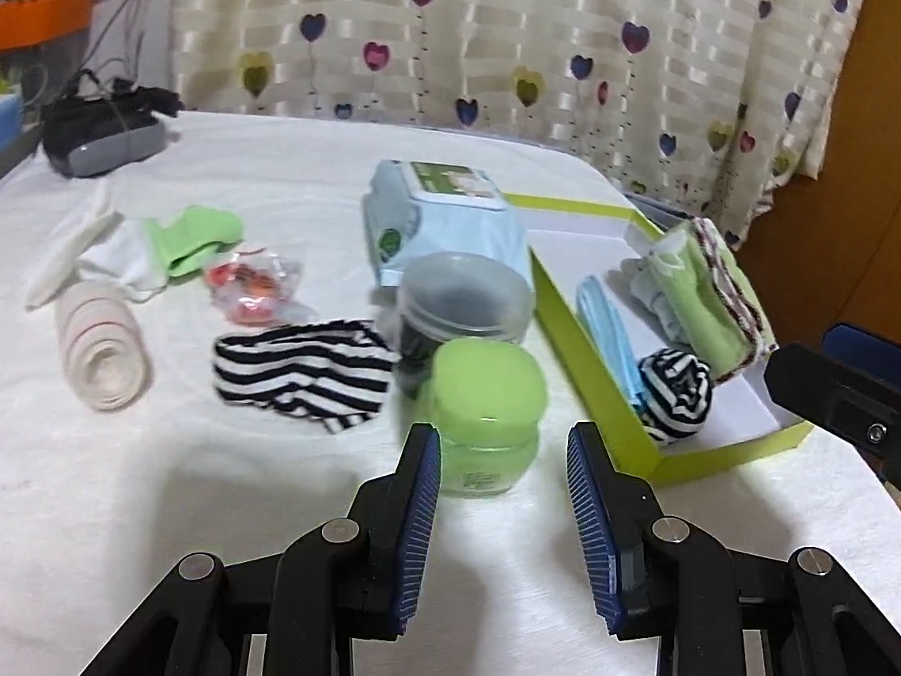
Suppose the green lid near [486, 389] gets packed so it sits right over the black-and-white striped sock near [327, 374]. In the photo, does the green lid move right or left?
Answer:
Left.
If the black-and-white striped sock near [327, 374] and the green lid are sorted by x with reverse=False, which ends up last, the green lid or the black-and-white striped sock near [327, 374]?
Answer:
The green lid.
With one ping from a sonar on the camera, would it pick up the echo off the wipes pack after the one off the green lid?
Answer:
Yes.
